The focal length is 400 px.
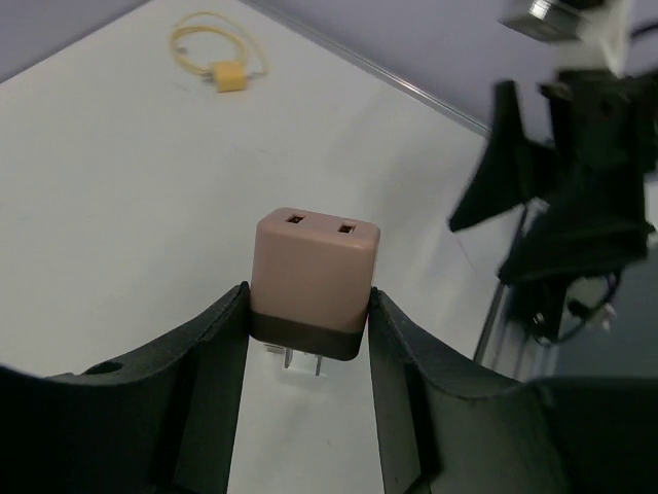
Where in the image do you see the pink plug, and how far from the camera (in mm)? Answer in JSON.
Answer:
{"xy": [314, 271], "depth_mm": 130}

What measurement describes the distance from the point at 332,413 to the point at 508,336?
25.0cm

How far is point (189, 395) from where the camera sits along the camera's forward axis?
0.259 ft

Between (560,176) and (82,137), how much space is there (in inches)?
21.17

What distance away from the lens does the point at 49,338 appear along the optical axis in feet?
1.29

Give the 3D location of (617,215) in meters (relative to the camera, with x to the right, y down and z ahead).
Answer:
(0.169, -0.020, 0.232)

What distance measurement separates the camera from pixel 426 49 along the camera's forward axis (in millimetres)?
705

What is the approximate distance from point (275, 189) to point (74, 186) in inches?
9.44

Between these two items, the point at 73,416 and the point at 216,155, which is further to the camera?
the point at 216,155

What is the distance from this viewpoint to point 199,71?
1.996ft

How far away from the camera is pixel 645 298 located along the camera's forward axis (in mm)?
588

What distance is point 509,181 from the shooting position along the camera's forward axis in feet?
1.06

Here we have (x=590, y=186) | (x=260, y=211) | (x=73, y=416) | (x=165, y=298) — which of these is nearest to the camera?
(x=73, y=416)

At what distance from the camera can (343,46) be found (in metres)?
0.74

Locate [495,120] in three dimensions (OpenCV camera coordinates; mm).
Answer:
(130, -100, 311)

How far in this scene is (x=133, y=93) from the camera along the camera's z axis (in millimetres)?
562

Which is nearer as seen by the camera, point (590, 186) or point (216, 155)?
point (590, 186)

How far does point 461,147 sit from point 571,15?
0.44 m
